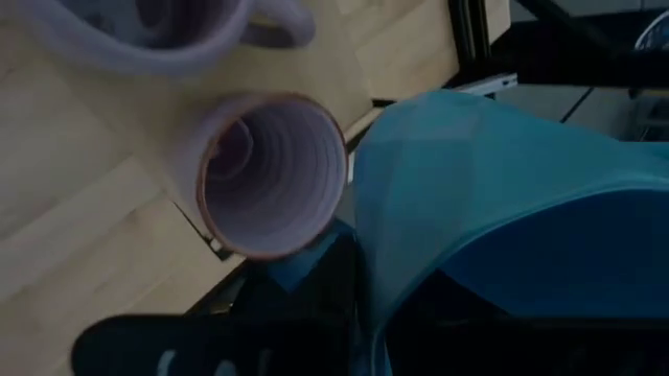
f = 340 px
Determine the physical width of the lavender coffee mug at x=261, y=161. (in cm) Best guess: 8.6 centimetres.
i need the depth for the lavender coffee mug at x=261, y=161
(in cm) I'd say 24.4 centimetres.
